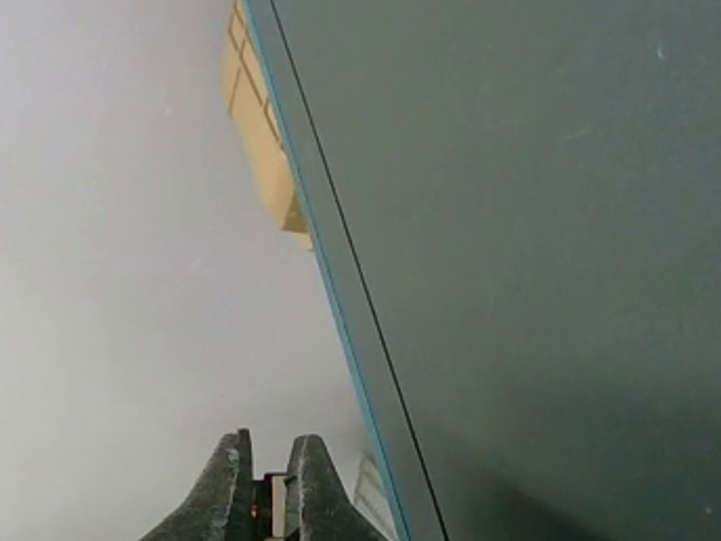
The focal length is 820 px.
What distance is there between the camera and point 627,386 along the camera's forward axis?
10.9cm

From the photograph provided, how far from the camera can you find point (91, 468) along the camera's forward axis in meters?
0.780

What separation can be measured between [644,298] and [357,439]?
31.35 inches

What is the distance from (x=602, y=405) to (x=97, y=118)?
65.4 cm

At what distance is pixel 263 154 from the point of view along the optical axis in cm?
56.7

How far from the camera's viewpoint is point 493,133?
0.140m

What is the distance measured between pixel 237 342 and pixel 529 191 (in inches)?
27.14

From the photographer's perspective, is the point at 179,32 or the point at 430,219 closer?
the point at 430,219

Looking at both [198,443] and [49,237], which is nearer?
[49,237]

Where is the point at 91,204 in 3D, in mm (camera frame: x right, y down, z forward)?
(-236, -57, 714)

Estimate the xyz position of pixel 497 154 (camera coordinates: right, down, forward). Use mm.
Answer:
(22, -19, 139)

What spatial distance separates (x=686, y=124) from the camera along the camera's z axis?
102mm

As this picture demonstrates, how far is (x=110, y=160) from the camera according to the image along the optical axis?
0.711 m

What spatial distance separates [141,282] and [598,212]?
0.675m

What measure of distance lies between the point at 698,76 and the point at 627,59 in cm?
1.3

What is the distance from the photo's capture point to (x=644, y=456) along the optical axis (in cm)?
10.6

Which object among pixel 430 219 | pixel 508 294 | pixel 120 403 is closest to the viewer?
pixel 508 294

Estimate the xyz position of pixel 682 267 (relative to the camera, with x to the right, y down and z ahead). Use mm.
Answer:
(39, 0, 101)

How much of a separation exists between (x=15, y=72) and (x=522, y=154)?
0.631 metres

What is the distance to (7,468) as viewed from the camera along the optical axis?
2.458 feet

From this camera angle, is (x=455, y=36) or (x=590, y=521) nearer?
(x=590, y=521)

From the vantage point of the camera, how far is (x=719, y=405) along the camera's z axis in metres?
0.096

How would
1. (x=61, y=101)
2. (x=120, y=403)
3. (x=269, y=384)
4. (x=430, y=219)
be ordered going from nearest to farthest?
1. (x=430, y=219)
2. (x=61, y=101)
3. (x=120, y=403)
4. (x=269, y=384)
